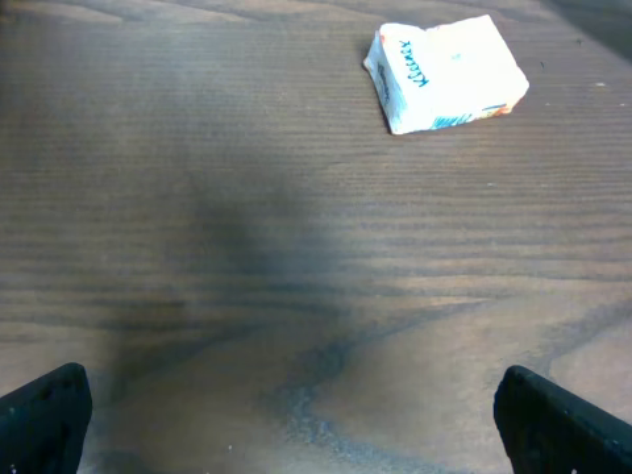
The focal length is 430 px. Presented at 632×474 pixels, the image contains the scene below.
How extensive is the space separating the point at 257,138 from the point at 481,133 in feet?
0.406

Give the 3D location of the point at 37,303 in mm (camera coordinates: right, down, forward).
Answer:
(-113, 27, 166)

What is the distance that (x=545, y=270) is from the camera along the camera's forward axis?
0.215 meters

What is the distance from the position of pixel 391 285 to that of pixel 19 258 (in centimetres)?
16.2

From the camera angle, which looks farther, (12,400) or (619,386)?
(619,386)

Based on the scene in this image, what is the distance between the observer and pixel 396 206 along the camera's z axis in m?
0.214

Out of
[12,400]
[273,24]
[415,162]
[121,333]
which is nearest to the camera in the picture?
[12,400]

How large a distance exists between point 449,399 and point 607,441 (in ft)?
0.402

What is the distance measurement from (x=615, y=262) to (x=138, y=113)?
252 millimetres

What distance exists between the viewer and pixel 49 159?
0.623 ft

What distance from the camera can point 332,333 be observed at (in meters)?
0.184

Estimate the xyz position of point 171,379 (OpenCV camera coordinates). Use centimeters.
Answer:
(-5.7, 5.6, 16.5)

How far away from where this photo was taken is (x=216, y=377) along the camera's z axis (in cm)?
16.9

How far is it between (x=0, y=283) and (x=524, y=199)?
249 millimetres

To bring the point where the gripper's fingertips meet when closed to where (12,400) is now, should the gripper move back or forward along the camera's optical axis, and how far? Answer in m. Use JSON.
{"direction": "back", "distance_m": 0.023}

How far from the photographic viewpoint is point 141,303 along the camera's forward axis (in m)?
0.174

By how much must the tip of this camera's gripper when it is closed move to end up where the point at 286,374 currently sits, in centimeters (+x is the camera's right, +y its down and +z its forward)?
(-0.6, 2.2, 7.9)

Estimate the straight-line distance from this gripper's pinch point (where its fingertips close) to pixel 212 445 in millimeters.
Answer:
85

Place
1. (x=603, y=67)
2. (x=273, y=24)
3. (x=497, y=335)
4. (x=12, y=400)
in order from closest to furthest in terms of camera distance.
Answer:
(x=12, y=400) → (x=497, y=335) → (x=273, y=24) → (x=603, y=67)

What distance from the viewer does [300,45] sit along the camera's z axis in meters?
0.244

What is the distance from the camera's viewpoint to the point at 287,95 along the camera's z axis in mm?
229

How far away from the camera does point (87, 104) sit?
20.5 cm

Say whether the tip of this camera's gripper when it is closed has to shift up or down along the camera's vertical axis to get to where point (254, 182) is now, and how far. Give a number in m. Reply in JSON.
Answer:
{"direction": "up", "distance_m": 0.060}

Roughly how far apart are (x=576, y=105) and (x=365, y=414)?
22.0 cm

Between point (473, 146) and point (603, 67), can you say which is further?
point (603, 67)

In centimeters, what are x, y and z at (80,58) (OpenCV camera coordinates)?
(-12.3, -9.3, 21.4)

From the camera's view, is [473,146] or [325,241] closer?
[325,241]
